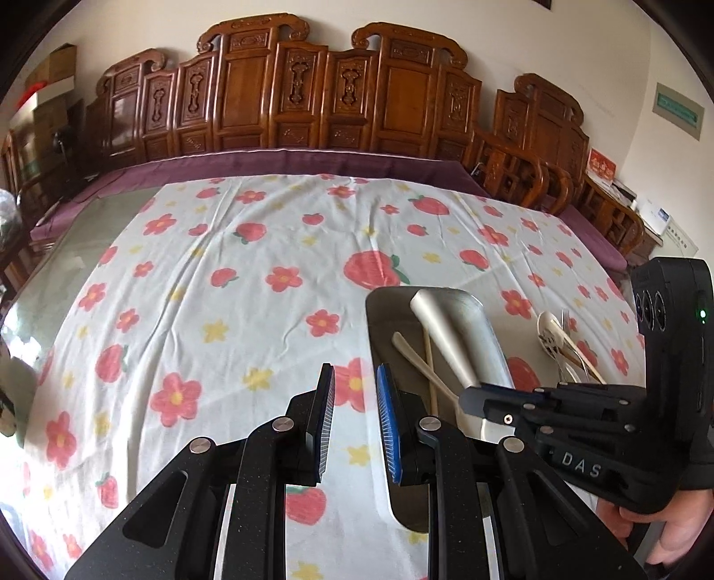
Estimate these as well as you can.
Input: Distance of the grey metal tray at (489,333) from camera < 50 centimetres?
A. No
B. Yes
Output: B
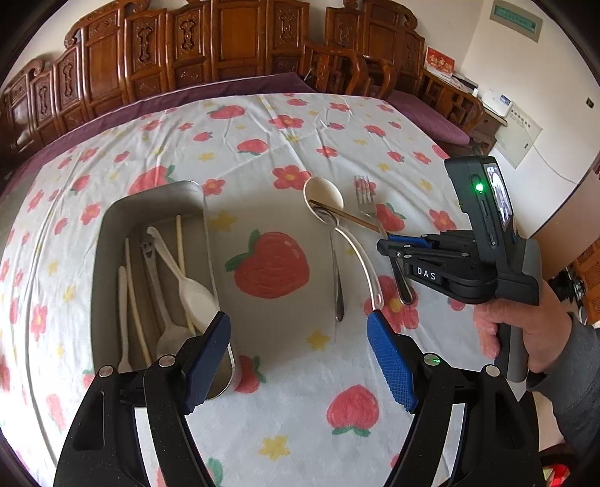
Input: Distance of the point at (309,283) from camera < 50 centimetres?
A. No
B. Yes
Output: B
